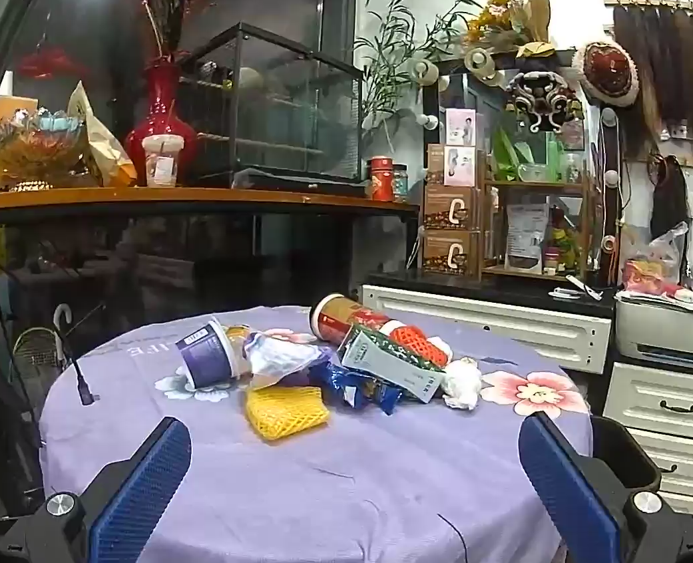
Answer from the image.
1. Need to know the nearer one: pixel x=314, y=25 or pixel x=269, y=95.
I'd say pixel x=269, y=95.
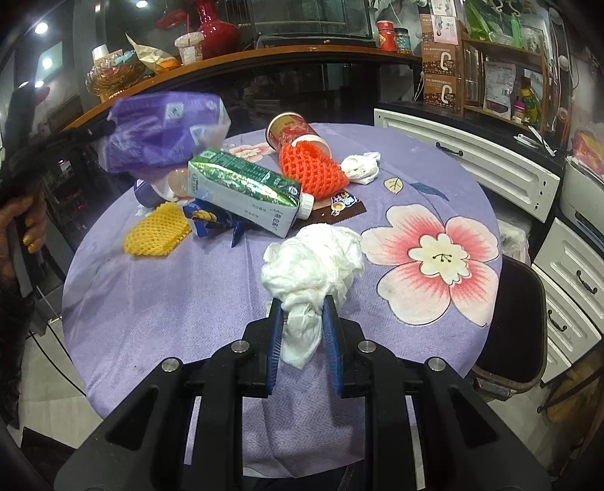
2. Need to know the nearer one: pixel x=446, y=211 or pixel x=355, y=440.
I'd say pixel x=355, y=440.
